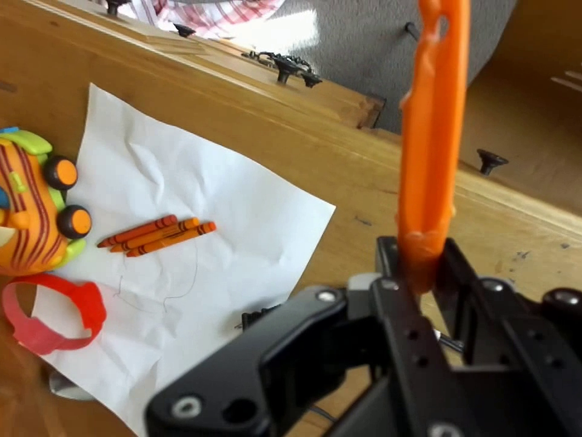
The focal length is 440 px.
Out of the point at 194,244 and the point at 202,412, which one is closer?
the point at 202,412

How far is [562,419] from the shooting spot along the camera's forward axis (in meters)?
0.068

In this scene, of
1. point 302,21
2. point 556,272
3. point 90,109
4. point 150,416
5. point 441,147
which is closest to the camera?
point 150,416

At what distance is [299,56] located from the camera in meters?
1.071

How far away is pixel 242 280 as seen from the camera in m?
0.388

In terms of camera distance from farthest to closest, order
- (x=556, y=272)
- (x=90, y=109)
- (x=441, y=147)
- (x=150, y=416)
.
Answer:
(x=90, y=109), (x=556, y=272), (x=441, y=147), (x=150, y=416)

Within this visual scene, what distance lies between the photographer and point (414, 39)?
0.986m

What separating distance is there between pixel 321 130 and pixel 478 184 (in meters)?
0.128

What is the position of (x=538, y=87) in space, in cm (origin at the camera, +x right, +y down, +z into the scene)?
(31.6, -16.8, 54.5)

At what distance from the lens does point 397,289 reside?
0.401 ft

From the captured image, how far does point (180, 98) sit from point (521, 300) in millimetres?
305

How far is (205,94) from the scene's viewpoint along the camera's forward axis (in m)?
0.353

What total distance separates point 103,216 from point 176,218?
0.068 meters

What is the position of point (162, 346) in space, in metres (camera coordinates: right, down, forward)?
(-0.121, 0.122, 0.436)

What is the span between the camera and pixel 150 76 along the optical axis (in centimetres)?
35.7

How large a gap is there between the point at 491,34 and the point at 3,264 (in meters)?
1.015

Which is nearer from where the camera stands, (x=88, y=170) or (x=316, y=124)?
(x=316, y=124)

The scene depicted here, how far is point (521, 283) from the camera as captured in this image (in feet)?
1.124

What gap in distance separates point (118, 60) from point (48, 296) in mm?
235

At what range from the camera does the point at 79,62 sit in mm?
367

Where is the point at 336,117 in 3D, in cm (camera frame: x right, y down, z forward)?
(3.8, -8.3, 36.6)

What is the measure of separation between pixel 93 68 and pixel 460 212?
30.8 cm

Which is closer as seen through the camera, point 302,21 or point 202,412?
point 202,412
